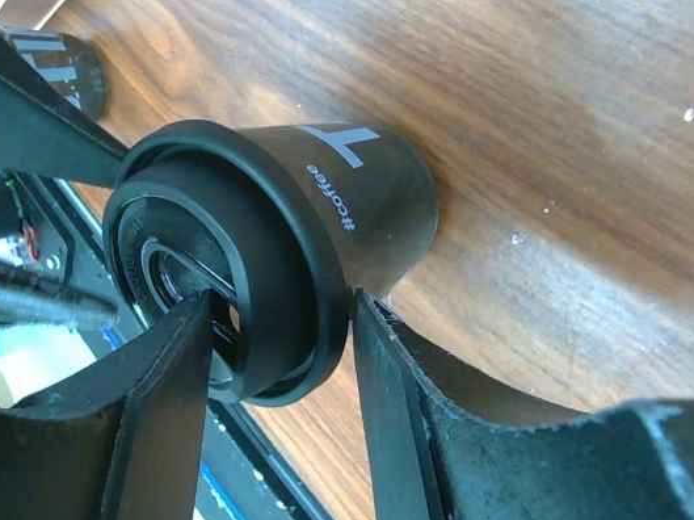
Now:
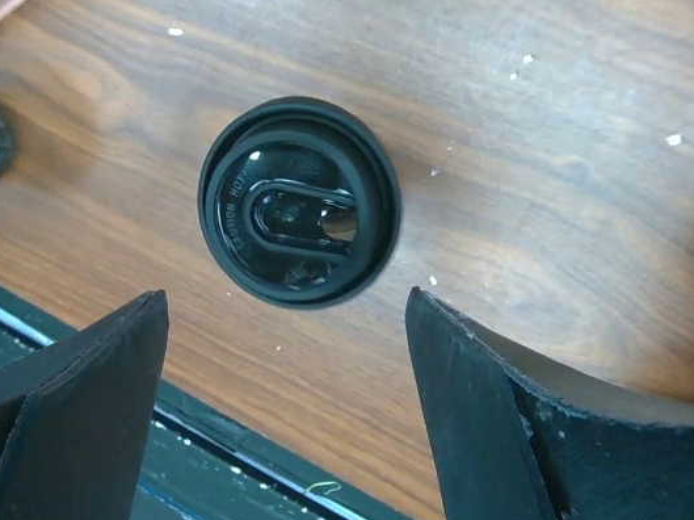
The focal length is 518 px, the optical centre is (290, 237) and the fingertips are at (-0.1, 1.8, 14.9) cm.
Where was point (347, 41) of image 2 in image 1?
[422, 19]
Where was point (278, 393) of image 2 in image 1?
[301, 424]
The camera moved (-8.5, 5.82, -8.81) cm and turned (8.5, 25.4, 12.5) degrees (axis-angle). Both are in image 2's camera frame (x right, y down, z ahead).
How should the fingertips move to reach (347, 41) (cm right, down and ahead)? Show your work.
Match in image 1: (422, 19)
Lens distortion: small
Corrected for the turn = (422, 19) rotated by (-8.5, -25.4, -12.5) degrees = (149, 107)
Shift in x = 149 - 347 = -198 px
Pixels from centre = 149 - 290 = -141 px
Depth = (focal length * move right - pixels from centre * move ahead) / shift = (518 * (-8.5) - (-141) * (-8.81)) / (-198) = (-4403 - 1242.21) / (-198) = -5645.21 / (-198) = 28.5 cm
Right of the camera = (x - centre x) * depth / focal length = (347 - 290) * 28.5 / 518 = 3.1 cm
Down from the camera = (y - centre y) * depth / focal length = (41 - 237) * 28.5 / 518 = -10.8 cm
From the fingertips = (right, down, depth) - fingertips = (3.1, -10.8, 28.5) - (-0.1, 1.8, 14.9) = (3.2, -12.6, 13.6) cm
Would closing now pinch that exact spot? no
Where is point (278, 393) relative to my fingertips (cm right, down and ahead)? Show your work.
Match in image 1: (301, 424)
Lens distortion: small
Corrected for the turn = (301, 424) rotated by (-8.5, -25.4, -12.5) degrees = (110, 556)
Shift in x = 110 - 278 = -168 px
Pixels from centre = 110 - 290 = -180 px
Depth = (focal length * move right - pixels from centre * move ahead) / shift = (518 * (-8.5) - (-180) * (-8.81)) / (-168) = (-4403 - 1585.8) / (-168) = -5988.8 / (-168) = 35.6 cm
Right of the camera = (x - centre x) * depth / focal length = (278 - 290) * 35.6 / 518 = -0.8 cm
Down from the camera = (y - centre y) * depth / focal length = (393 - 237) * 35.6 / 518 = 10.7 cm
From the fingertips = (right, down, depth) - fingertips = (-0.8, 10.7, 35.6) - (-0.1, 1.8, 14.9) = (-0.7, 8.9, 20.7) cm
Would closing now pinch that exact spot? no
